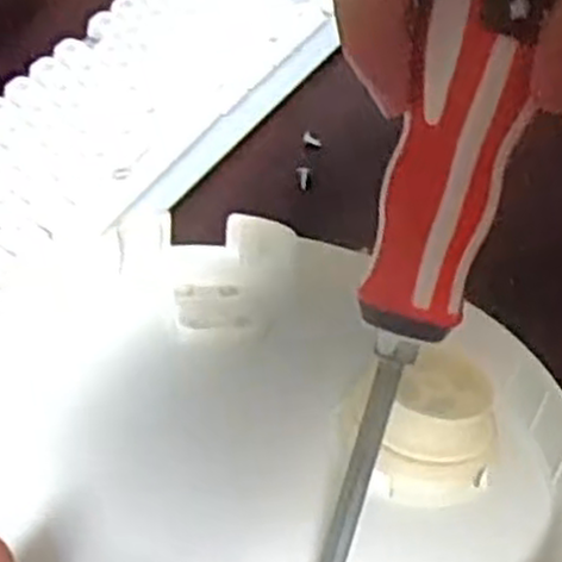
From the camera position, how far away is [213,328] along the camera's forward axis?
12.89 inches

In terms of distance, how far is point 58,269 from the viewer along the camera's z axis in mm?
385

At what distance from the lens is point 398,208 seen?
19.9 cm

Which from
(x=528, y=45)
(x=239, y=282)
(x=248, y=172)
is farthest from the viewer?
(x=248, y=172)

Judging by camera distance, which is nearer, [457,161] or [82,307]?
[457,161]

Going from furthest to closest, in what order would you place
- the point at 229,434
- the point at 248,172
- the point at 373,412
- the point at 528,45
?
the point at 248,172, the point at 229,434, the point at 373,412, the point at 528,45

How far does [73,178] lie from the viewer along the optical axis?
0.433 meters

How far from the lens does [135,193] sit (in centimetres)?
42.0

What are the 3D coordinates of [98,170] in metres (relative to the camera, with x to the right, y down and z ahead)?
(-0.085, -0.050, 0.432)

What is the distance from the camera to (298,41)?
19.49 inches

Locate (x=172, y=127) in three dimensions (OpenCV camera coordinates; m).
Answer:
(-0.052, -0.072, 0.447)

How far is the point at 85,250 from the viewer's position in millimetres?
393

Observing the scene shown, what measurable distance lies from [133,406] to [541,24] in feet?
0.591

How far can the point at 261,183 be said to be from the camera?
0.445 metres

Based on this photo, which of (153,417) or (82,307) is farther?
(82,307)

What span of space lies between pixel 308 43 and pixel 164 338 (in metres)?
0.229

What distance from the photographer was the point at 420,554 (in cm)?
25.2

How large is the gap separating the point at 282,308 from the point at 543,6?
18.8cm

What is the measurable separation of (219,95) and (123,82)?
51 millimetres

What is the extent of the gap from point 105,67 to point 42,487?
0.935 ft

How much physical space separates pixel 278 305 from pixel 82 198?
12.5 centimetres

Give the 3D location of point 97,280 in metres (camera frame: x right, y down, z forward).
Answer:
(-0.075, 0.001, 0.372)

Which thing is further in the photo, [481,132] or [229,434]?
[229,434]
